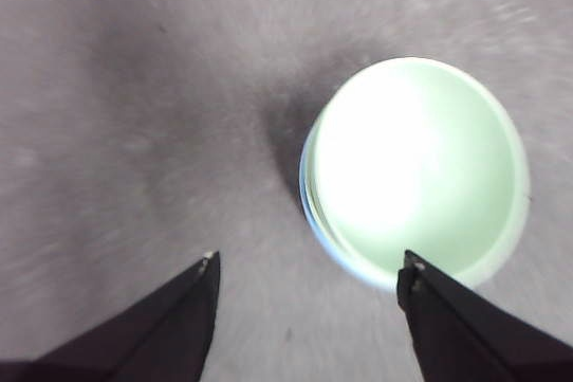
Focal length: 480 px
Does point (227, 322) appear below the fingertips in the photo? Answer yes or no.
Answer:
yes
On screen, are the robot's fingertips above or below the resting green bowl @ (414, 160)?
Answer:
below
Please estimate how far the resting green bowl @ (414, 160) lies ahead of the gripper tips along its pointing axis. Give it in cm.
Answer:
around 22.5 cm
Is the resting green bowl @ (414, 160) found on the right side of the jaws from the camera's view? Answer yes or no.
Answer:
yes
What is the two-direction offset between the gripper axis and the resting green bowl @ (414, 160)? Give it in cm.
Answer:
right 7.8 cm, down 4.7 cm
